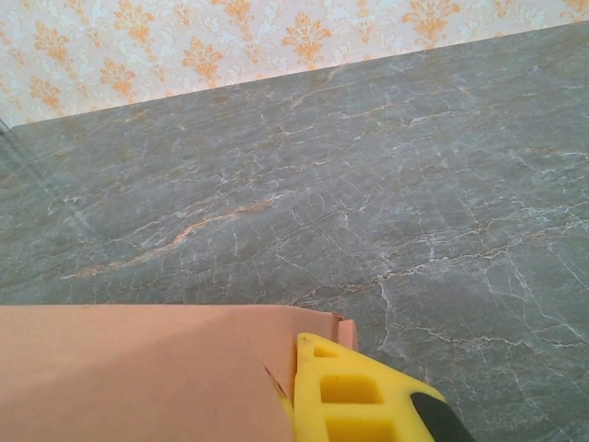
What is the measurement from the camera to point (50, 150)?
18.81 inches

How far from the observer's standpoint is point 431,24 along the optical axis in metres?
0.40

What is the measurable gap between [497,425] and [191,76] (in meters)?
0.50

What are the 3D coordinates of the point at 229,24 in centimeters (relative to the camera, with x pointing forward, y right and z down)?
(43.7, -8.4, -23.7)

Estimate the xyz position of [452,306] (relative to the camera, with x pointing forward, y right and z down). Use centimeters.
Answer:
(18.4, 7.9, 4.5)

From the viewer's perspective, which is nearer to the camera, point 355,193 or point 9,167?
point 355,193

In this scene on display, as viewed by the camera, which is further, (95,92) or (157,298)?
(95,92)

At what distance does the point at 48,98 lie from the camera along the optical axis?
1.861 ft

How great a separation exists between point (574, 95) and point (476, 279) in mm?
203

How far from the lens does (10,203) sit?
1.290 ft

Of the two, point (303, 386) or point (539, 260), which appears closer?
point (303, 386)

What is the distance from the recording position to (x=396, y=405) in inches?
2.37

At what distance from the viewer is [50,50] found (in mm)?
506

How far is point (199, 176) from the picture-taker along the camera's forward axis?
0.34 metres

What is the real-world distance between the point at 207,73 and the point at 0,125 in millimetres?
413

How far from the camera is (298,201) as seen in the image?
27.4 cm

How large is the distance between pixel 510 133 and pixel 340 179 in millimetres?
132
